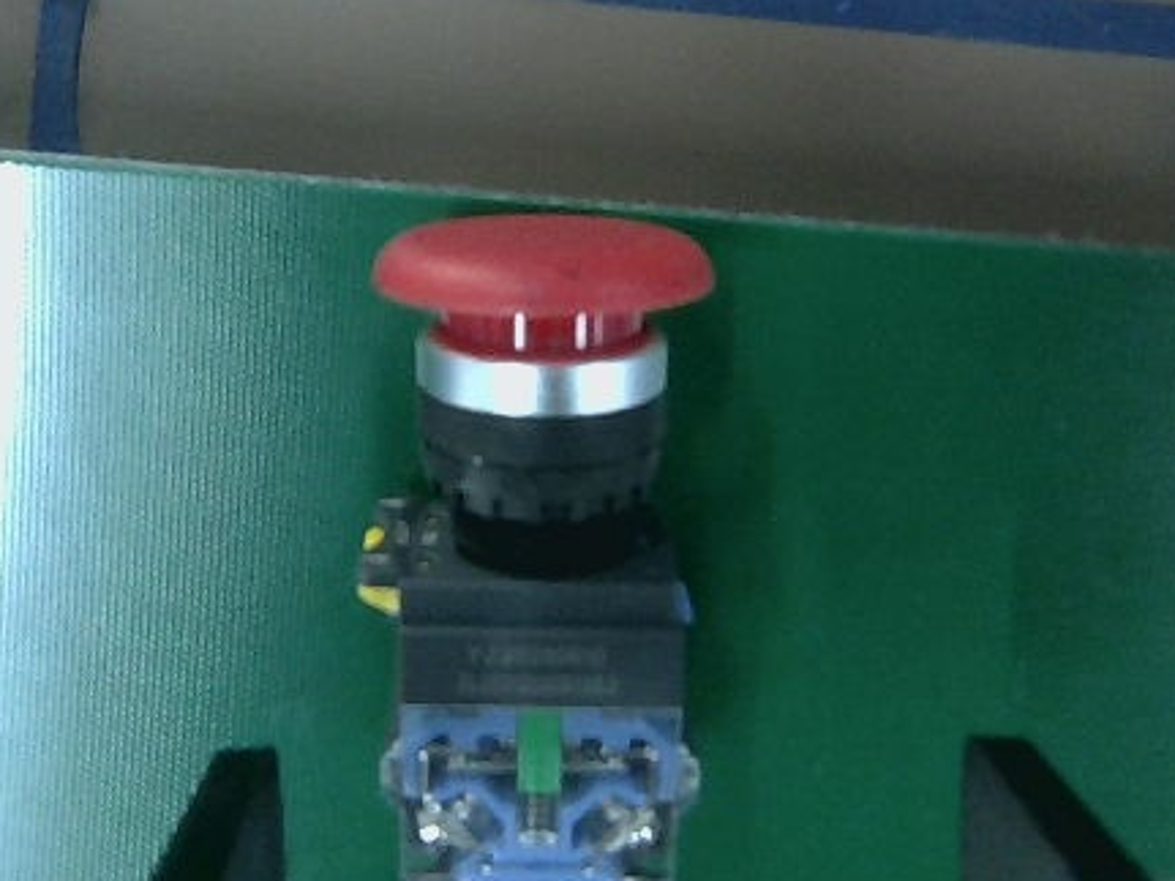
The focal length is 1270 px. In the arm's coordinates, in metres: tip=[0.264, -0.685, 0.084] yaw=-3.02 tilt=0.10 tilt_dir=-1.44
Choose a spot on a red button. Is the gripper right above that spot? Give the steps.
Red button: pixel (519, 285)
Going straight down, the gripper lands at: (614, 781)
Gap right in the image ≈ -0.010 m
Gap up in the image ≈ 0.063 m
Image right, in the arm's axes = (cos(yaw), sin(yaw)) = (cos(-3.02), sin(-3.02)) = (-0.993, -0.121)
Image up, in the arm's axes = (-sin(yaw), cos(yaw)) = (0.121, -0.993)
Move = gap right × image right + gap up × image up = -0.010 × (-0.993, -0.121) + 0.063 × (0.121, -0.993) = (0.018, -0.061) m
Target = tip + move = (0.264, -0.685) + (0.018, -0.061) = (0.282, -0.746) m
Length of the move = √(0.018² + (-0.061)²) = 0.064 m
Lined up (within 0.02 m)? 0.064 ≥ 0.02, so no
